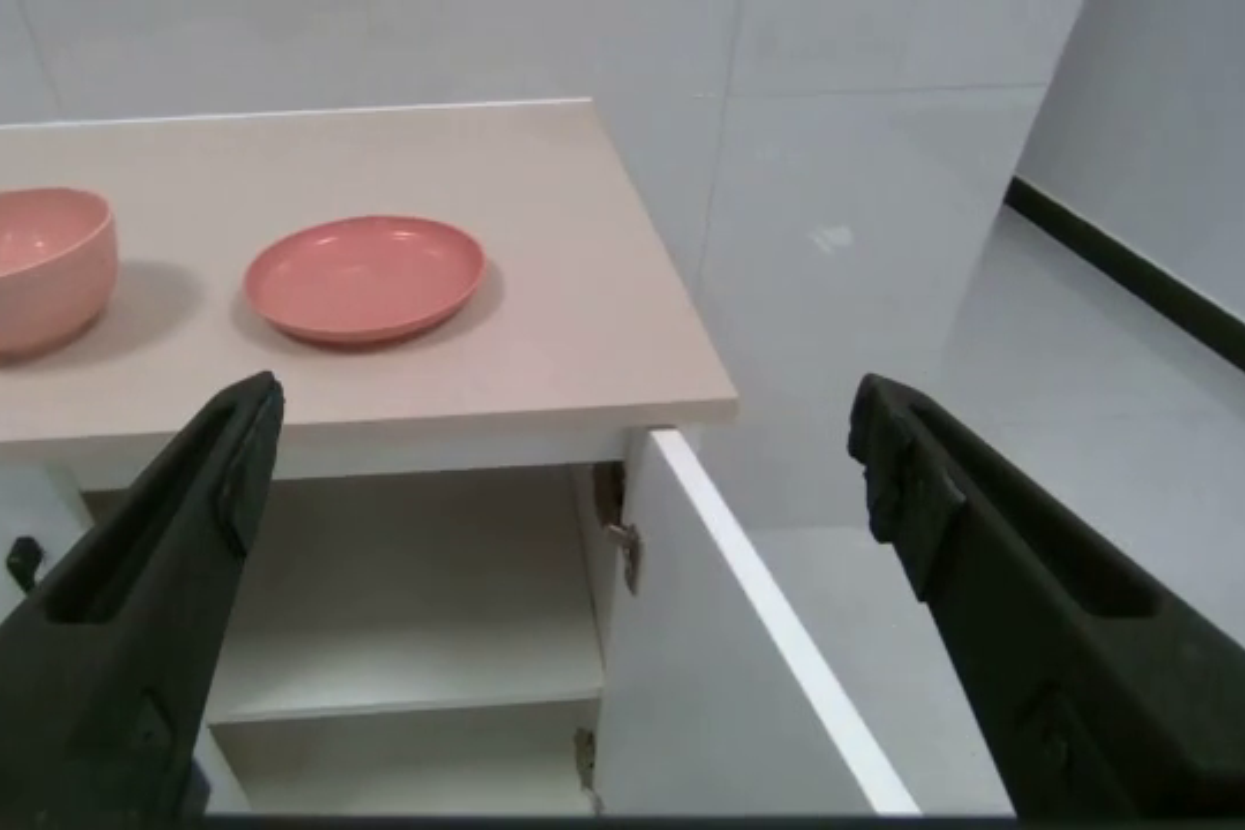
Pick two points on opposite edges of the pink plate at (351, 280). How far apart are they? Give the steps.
True size ~ 16.6 cm
Opposite edges: (245, 280), (480, 280)
Size in pixels = 480 - 245 = 235 px
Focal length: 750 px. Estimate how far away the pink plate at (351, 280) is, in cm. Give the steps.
Depth = focal length * true size / size in pixels = 750 * 16.6 / 235 = 53.0 cm
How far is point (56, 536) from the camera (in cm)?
48.3
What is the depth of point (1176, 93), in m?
1.584
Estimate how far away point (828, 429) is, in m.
1.268
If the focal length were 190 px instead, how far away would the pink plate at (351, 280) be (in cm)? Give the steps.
Depth = focal length * true size / size in pixels = 190 * 16.6 / 235 = 13.4 cm
